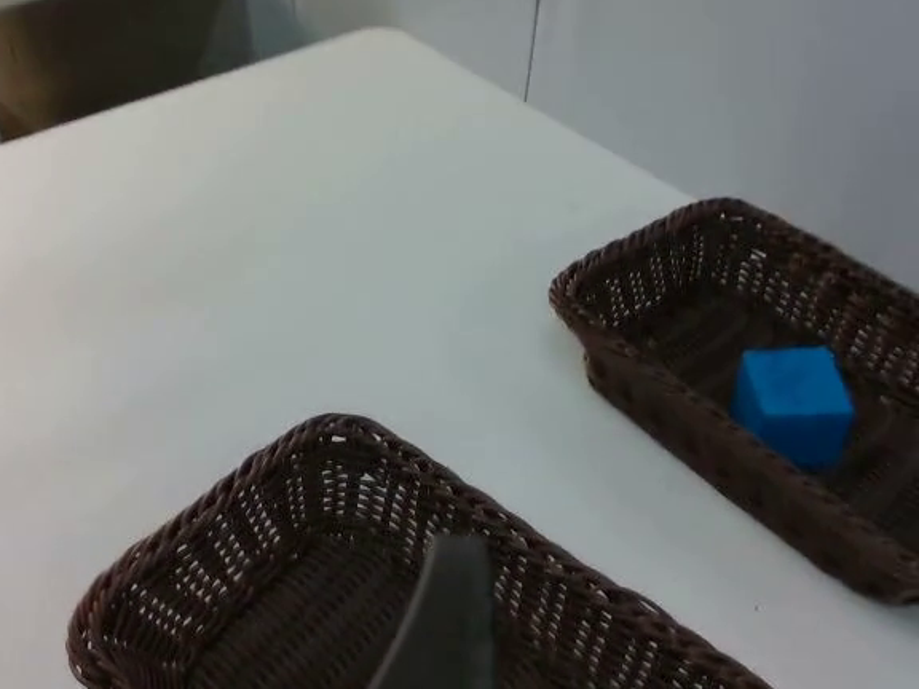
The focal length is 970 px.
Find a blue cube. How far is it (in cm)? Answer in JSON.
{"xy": [793, 401], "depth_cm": 54.5}
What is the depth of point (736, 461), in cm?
54.0
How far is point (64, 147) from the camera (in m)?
0.845
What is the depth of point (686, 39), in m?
0.757
